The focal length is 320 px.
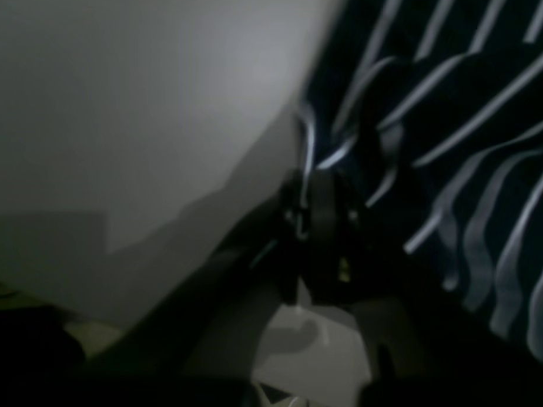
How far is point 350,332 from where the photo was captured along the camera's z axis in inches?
6.33

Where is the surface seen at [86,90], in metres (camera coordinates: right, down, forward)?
(-0.090, -0.055, 0.170)

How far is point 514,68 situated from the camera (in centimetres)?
14.2

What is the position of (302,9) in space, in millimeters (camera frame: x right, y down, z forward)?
(17, -101, 165)

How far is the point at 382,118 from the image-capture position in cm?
14.7

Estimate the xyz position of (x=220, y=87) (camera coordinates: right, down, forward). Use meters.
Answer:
(-0.025, -0.059, 0.167)

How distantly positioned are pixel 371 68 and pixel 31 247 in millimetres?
186

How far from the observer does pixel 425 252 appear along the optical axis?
0.490ft

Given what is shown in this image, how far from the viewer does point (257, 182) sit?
0.543ft

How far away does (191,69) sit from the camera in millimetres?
168

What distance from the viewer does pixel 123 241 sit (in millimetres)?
168

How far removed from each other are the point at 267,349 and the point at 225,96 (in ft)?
0.428

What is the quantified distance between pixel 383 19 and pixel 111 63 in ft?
0.444

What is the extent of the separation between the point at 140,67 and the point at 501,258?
208 mm

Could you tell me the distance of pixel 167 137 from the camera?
16.8 cm

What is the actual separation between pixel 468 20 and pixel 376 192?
0.098 metres

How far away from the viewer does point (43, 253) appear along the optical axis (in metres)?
0.169

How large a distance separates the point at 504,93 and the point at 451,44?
0.035 meters
